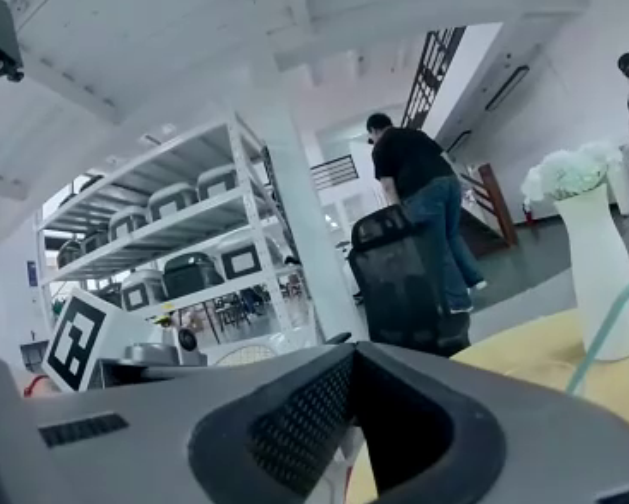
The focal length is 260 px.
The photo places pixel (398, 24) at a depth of 5.2 ft.
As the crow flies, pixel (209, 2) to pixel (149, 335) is 7.2 ft.
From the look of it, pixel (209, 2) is 4.3 ft from the camera.
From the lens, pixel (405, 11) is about 5.0 ft away.
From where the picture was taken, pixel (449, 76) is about 9.7 ft away.
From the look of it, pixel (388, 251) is 4.1 ft from the camera.
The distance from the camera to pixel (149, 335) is 0.7 ft.
